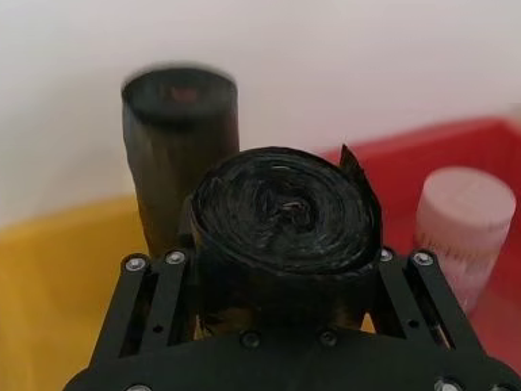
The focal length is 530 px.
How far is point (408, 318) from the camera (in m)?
0.14
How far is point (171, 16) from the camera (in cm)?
26.5
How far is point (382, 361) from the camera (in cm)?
11.8
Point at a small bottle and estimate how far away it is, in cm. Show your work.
Location: (467, 204)
Endpoints: (416, 222), (499, 249)
Size in pixels = √((499 − 416)² + (249 − 222)²) = 87 px
True size ≈ 4.8 cm
Distance from the camera = focal length × true size ÷ size in pixels = 530 × 4.8 ÷ 87 = 29.2 cm
